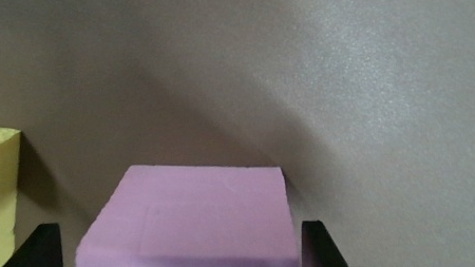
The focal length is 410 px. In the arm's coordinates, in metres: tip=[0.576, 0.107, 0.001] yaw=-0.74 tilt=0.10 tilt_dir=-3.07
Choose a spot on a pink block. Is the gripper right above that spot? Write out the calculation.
Pink block: at (191, 251)
Where the gripper would land: (184, 219)
Gap right in the image ~ 0.010 m
Gap up in the image ~ 0.024 m, ignoring height (the point only appears below the landing spot because of the viewpoint)
Image right, in the arm's axes = (cos(yaw), sin(yaw)) = (cos(-0.74), sin(-0.74)) = (0.738, -0.674)
Image up, in the arm's axes = (-sin(yaw), cos(yaw)) = (0.674, 0.738)
Move = gap right * image right + gap up * image up = 0.010 * (0.738, -0.674) + 0.024 * (0.674, 0.738) = (0.024, 0.011) m
New position = tip + move = (0.576, 0.107) + (0.024, 0.011) = (0.600, 0.118) m
Distance to move = sqrt(0.024**2 + 0.011**2) = 0.026 m
Lined up (within 0.02 m)? 0.026 >= 0.02, so no
